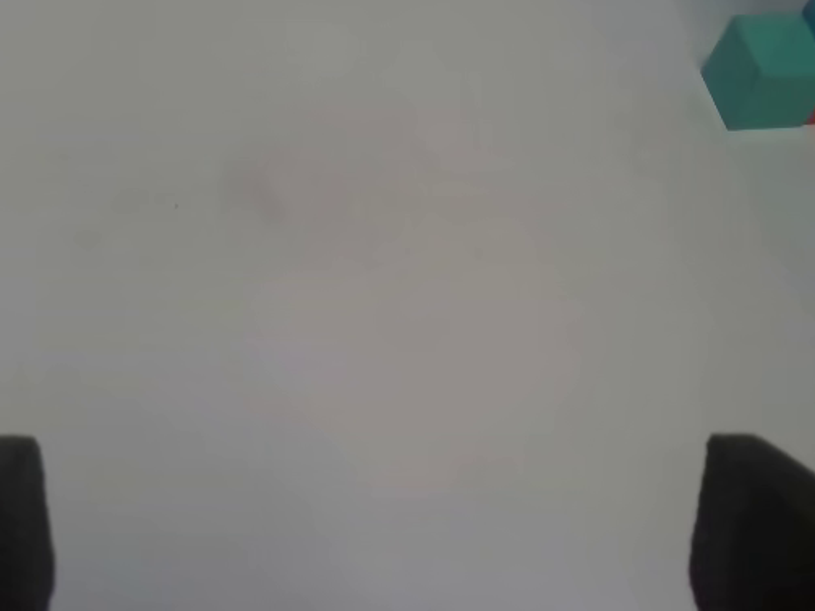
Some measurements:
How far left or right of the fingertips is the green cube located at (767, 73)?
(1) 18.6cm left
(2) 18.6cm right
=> 2
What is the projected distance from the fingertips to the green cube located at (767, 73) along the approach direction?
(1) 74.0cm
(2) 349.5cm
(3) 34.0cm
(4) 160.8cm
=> 3
